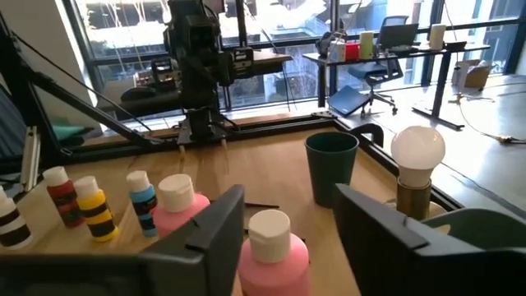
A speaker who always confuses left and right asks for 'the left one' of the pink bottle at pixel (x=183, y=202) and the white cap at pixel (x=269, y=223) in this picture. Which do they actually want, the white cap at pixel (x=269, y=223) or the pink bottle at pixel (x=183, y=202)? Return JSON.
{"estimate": "the white cap"}
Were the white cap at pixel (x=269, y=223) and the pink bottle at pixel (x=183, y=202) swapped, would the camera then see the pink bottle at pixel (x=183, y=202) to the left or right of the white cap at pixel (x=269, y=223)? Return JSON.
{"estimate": "right"}
